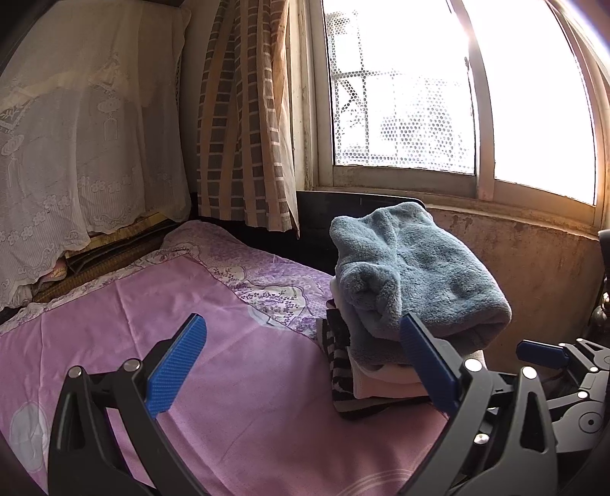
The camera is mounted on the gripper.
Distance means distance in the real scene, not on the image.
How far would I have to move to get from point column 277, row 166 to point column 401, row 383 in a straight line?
50.4 centimetres
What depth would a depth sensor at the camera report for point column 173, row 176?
76.0 centimetres
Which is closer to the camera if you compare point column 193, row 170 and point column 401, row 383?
Point column 401, row 383
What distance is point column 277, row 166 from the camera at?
53.5 centimetres
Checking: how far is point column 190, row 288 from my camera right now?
49.4 centimetres
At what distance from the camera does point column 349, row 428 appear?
20.8 centimetres
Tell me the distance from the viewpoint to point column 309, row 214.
70.6 centimetres
